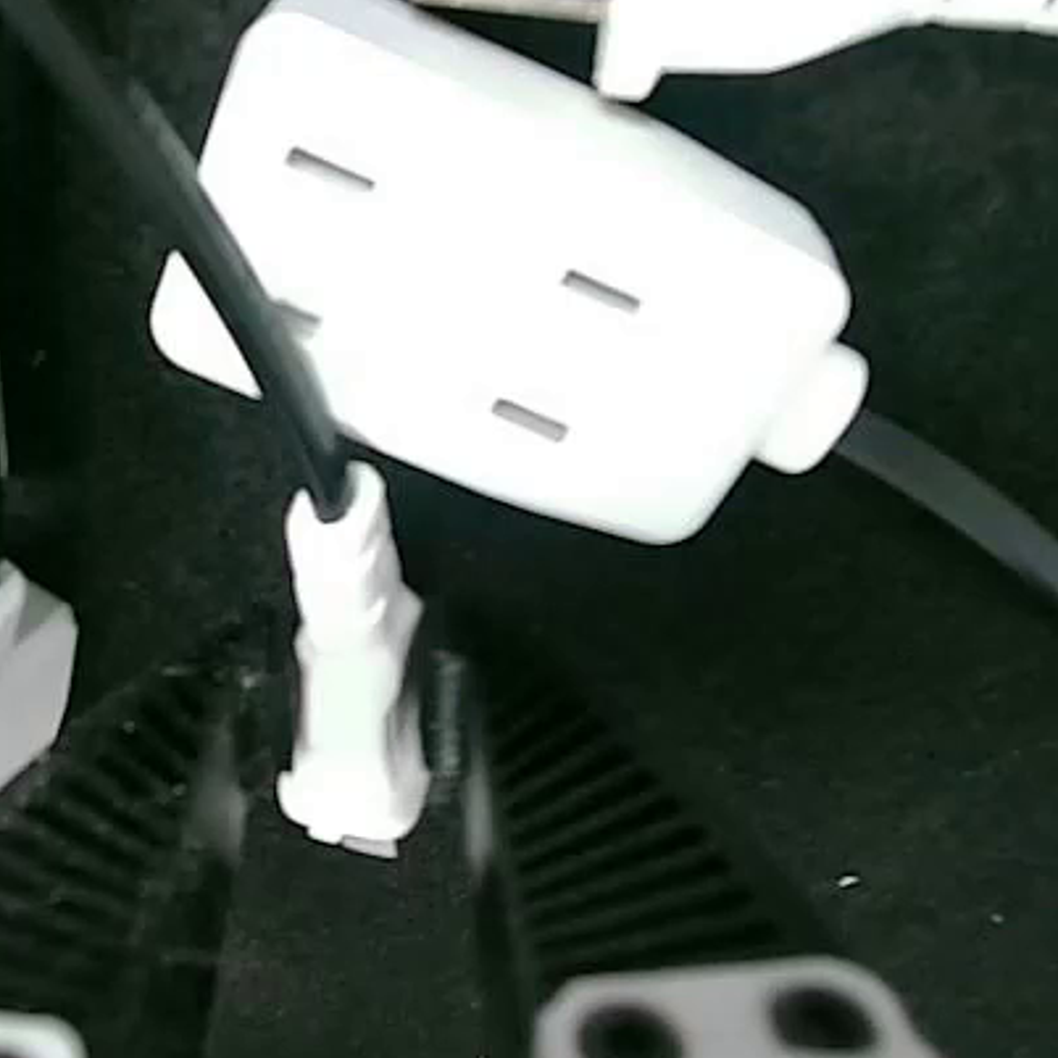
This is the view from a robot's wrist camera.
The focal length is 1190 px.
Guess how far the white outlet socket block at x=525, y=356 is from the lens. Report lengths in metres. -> Looks like 0.101 metres.
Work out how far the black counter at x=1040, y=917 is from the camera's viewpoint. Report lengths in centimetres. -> 15.4 centimetres, roughly.
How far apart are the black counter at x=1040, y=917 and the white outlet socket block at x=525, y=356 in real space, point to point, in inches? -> I'd say 4.4 inches.
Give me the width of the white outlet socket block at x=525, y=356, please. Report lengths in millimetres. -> 34 millimetres wide.
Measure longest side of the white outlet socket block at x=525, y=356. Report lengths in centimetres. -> Approximately 6.1 centimetres.
